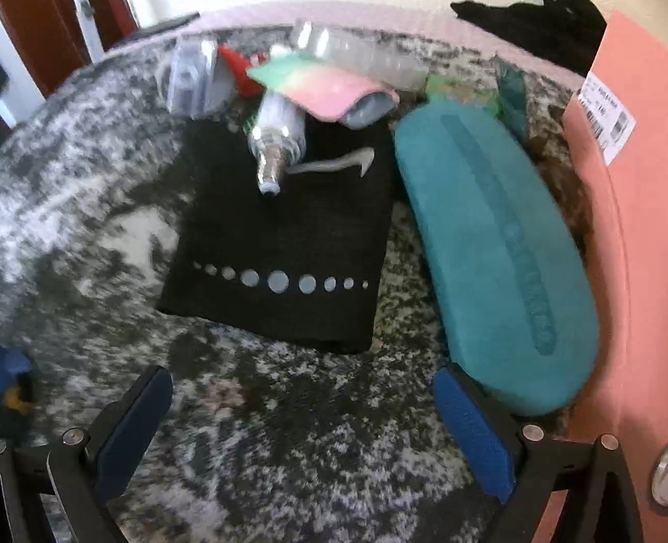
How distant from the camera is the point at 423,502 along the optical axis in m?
0.097

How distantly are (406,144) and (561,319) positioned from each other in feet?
0.368

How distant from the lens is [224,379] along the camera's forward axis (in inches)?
4.65

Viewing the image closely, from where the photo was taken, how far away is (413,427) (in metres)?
0.110

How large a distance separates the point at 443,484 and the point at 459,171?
0.436 ft

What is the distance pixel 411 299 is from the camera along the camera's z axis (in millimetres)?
134

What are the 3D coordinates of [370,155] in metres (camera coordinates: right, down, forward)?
(0.021, -0.063, 0.164)

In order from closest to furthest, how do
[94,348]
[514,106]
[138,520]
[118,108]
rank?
1. [138,520]
2. [94,348]
3. [514,106]
4. [118,108]

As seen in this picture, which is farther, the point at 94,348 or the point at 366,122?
the point at 366,122

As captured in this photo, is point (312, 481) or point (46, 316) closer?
point (312, 481)

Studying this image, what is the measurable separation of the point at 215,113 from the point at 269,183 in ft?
0.352

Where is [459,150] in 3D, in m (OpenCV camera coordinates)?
(0.061, -0.057, 0.135)

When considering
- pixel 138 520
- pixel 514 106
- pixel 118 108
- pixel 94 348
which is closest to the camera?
pixel 138 520

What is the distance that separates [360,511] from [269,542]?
3.8 centimetres

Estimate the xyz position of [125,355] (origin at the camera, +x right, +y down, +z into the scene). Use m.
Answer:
(-0.096, 0.039, 0.120)

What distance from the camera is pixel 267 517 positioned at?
0.093 m

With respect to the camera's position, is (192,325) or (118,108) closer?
(192,325)

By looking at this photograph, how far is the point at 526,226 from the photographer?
0.111 metres

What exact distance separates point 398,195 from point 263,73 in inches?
4.30

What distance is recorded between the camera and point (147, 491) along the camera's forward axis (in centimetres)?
9.3

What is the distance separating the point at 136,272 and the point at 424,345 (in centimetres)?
14.2

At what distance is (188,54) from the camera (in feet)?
0.468

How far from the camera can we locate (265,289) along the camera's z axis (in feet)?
0.430
